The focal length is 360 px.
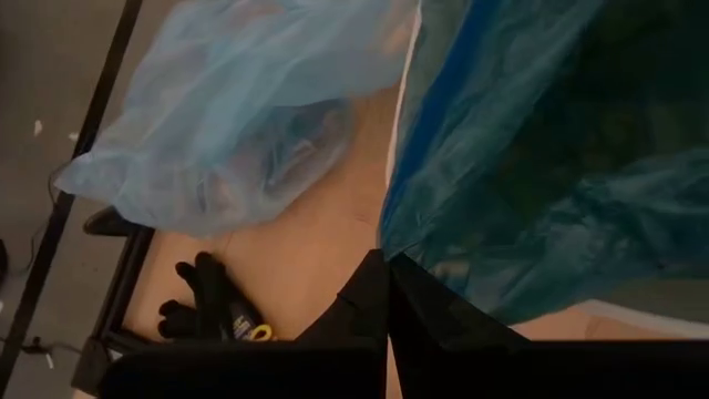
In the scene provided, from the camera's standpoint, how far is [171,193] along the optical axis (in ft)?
1.219

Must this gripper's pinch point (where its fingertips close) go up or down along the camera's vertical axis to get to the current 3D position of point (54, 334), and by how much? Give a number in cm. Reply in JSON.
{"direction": "down", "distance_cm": 50.9}

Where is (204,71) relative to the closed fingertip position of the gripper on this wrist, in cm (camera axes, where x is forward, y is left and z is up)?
(20.0, 14.3, 13.3)

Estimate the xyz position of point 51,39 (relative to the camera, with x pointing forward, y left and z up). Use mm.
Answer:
(1545, 1329, 711)

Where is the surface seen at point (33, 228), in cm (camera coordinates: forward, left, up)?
(147.0, 134.0, -10.8)

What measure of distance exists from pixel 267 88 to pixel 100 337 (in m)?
0.388

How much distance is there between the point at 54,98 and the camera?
4.972ft

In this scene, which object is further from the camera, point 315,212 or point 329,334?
point 315,212

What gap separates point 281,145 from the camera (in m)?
0.381

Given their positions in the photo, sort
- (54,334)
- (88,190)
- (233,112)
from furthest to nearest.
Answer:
(54,334) → (88,190) → (233,112)

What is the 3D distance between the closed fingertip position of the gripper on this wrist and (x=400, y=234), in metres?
0.010

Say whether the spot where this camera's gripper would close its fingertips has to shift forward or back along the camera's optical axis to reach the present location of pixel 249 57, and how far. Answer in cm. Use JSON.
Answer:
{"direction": "forward", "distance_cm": 18.1}

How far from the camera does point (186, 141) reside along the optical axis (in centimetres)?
34.8

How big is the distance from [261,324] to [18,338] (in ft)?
5.514

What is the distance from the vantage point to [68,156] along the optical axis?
148.3cm

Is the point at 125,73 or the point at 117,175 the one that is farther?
the point at 125,73

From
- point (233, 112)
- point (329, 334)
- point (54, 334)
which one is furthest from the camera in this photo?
point (54, 334)

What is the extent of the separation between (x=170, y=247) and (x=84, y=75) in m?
1.522

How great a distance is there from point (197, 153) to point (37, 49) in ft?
5.991

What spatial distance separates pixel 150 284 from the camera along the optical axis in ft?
1.489

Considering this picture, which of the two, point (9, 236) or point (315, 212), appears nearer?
point (315, 212)

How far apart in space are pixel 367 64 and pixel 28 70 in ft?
6.334

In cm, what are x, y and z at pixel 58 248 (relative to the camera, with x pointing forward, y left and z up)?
(146.2, 123.3, -19.0)

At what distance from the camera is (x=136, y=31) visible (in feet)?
4.917

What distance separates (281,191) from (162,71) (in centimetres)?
17.3

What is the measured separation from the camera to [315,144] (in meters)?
0.384

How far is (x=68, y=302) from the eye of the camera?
143.6 centimetres
